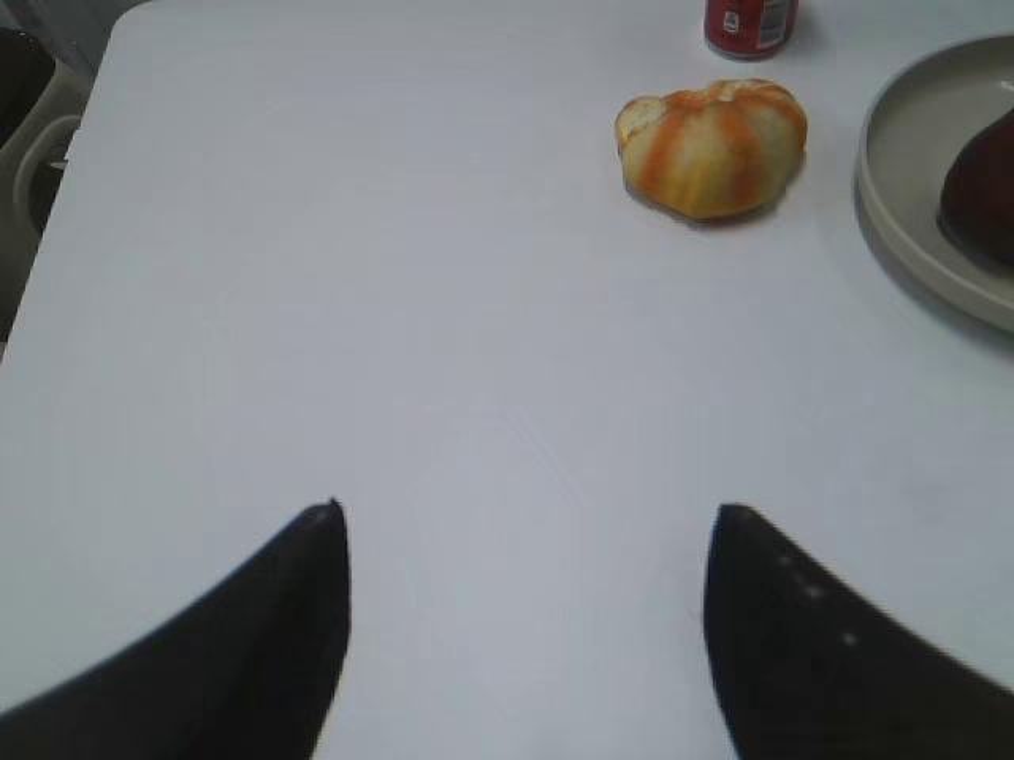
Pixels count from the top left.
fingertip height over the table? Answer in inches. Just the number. 8.0
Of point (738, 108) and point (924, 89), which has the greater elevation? point (738, 108)
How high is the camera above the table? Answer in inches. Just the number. 12.6
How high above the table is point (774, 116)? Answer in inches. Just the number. 1.6
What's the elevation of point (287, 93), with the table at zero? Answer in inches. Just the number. 0.0
